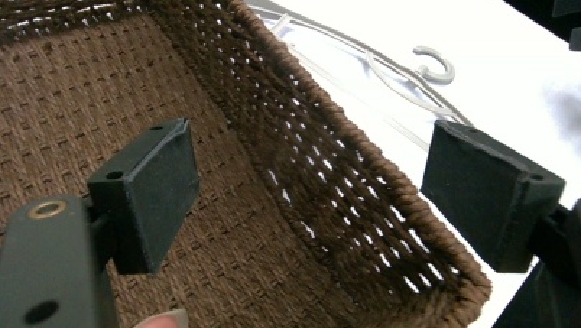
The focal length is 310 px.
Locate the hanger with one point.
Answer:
(390, 74)

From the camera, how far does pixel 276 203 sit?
24.7 centimetres

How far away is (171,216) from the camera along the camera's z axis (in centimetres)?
9.1

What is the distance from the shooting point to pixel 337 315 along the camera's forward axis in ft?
0.69

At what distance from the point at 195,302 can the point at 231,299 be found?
2.3 cm

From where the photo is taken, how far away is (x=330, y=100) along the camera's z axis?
155 mm

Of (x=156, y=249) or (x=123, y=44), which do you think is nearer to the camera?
(x=156, y=249)

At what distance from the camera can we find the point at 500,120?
36.2 cm

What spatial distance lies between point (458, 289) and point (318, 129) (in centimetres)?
9.7

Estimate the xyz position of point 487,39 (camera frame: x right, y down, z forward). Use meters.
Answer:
(0.287, -0.181, 0.453)

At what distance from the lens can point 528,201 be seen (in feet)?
0.24

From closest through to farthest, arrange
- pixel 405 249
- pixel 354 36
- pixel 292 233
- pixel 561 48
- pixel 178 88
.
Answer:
pixel 405 249, pixel 292 233, pixel 178 88, pixel 354 36, pixel 561 48

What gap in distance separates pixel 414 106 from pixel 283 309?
10.01 inches

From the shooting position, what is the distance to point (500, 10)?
512 mm

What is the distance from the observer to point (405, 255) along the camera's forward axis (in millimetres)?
149

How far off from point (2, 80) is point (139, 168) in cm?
28.0

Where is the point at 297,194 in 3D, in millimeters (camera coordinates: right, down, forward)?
(5, 22, 223)

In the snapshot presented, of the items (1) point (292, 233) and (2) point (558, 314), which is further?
(1) point (292, 233)
